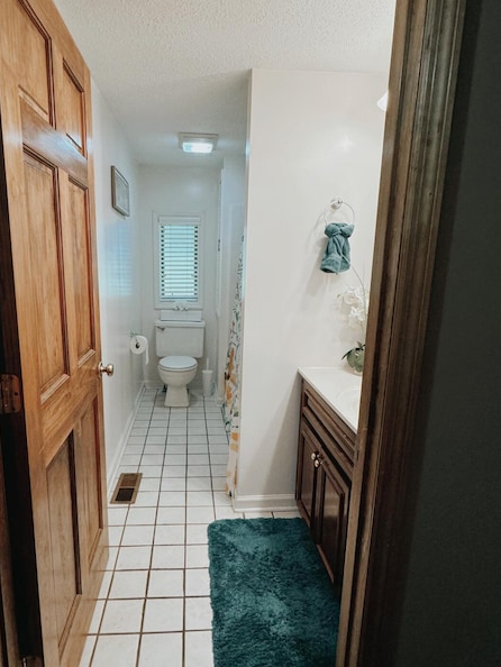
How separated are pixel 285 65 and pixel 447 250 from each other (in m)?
1.67

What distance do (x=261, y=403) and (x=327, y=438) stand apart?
570 mm

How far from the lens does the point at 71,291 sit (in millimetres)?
1266

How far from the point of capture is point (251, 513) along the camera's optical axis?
2.27m

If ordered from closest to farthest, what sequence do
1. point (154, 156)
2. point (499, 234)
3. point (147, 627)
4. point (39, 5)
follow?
point (499, 234) → point (39, 5) → point (147, 627) → point (154, 156)

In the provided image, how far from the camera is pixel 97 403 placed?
62.5 inches

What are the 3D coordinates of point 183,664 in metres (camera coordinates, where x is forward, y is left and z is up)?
(1.38, 0.25, -1.23)

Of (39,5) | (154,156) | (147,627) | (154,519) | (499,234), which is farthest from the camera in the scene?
(154,156)

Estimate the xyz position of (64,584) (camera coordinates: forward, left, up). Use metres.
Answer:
(1.19, 0.61, -0.82)

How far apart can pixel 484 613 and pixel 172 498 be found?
5.87 ft

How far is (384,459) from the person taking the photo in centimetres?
85

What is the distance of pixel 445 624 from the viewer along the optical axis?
94cm

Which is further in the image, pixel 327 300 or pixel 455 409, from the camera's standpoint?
pixel 327 300

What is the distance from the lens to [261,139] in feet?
6.69

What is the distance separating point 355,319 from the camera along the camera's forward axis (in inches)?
88.5

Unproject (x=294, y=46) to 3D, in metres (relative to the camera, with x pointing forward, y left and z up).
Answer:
(1.78, -0.19, 1.29)

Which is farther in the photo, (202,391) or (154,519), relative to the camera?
(202,391)

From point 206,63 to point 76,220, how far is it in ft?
3.76

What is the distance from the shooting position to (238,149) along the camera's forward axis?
11.5ft

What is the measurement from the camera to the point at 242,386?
2232mm

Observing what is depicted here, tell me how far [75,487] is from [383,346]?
44.6 inches

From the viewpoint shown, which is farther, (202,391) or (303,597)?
(202,391)

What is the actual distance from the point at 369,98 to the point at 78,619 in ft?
8.87
